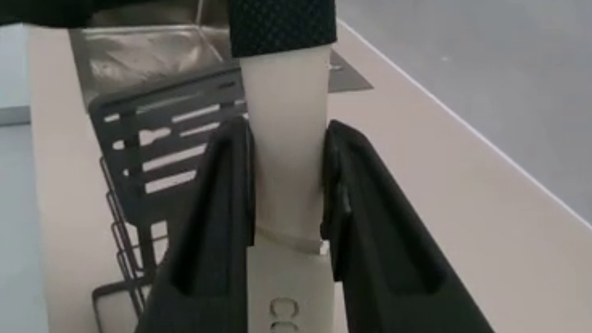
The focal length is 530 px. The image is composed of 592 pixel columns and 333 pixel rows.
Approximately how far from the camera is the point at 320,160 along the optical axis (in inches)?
4.61

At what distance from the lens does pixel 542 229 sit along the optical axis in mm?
583

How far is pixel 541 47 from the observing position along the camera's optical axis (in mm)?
631

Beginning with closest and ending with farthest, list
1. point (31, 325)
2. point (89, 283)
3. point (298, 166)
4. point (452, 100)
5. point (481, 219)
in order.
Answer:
point (298, 166) < point (89, 283) < point (481, 219) < point (452, 100) < point (31, 325)

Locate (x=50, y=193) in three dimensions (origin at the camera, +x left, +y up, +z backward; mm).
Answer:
(251, -28, -521)

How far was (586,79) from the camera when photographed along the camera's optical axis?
22.96 inches

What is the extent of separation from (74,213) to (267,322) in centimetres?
42.5

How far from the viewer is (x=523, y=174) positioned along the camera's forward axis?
0.664 metres

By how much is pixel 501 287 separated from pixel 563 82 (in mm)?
254

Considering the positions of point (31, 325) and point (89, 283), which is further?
point (31, 325)

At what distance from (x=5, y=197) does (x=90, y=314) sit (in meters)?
1.228

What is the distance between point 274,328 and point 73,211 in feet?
1.404

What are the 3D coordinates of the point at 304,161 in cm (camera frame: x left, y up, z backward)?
(-0.2, 0.1, -11.5)

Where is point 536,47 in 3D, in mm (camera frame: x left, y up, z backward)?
(-280, 140, -638)

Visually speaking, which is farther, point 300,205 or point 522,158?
point 522,158

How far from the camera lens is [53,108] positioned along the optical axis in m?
0.620

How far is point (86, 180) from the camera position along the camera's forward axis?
0.535m

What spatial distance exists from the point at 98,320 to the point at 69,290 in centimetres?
4.6

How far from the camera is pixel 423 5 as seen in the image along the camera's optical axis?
0.815 m

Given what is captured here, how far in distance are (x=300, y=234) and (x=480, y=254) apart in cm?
46.1

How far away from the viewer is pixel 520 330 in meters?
0.476

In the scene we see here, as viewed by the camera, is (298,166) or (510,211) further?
(510,211)

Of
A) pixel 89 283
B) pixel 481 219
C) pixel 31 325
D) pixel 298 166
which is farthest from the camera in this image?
pixel 31 325
